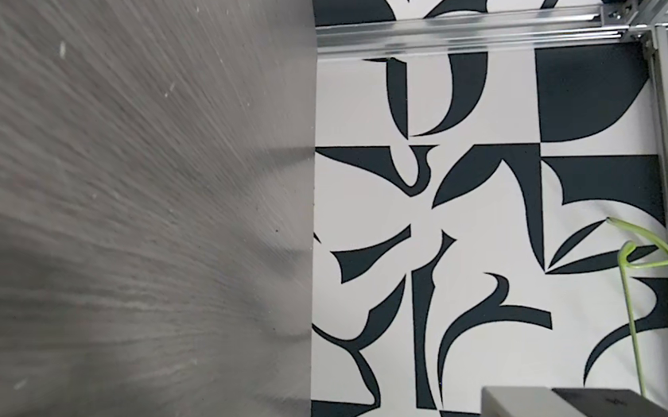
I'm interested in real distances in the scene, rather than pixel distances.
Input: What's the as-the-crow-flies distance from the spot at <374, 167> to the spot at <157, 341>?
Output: About 65.2 cm, straight-line.
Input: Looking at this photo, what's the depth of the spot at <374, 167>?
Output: Estimated at 77.8 cm.
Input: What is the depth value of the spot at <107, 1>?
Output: Estimated at 10.8 cm.
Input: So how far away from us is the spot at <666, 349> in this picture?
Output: About 70.4 cm.
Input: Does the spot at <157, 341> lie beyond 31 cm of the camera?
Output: No
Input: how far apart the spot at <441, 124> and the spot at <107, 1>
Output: Straight line: 71.2 cm.
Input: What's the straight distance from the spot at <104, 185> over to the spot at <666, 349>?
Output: They're about 74.9 cm apart.
